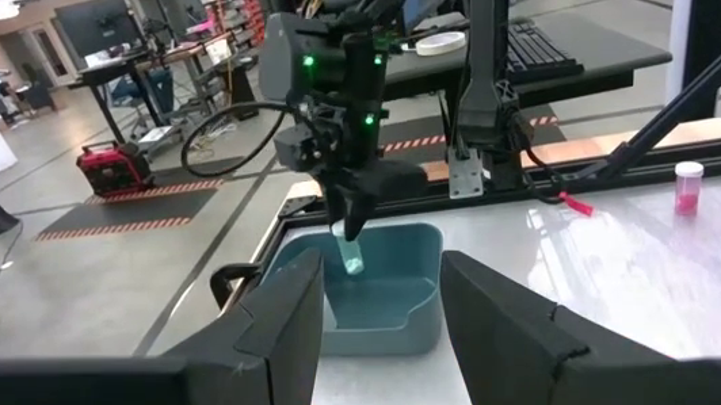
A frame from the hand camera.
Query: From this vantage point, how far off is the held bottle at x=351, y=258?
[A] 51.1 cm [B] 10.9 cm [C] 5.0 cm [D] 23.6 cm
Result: [A] 51.1 cm
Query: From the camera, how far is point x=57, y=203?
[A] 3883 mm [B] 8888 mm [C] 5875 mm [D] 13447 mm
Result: [A] 3883 mm
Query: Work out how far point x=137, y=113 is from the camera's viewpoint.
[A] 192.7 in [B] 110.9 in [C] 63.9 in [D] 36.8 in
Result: [A] 192.7 in
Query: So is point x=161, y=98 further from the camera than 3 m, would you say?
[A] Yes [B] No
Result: [A] Yes
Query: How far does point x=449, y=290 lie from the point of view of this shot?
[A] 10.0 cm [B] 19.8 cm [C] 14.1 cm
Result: [A] 10.0 cm
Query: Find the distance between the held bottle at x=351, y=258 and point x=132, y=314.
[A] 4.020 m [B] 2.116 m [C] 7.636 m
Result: [B] 2.116 m
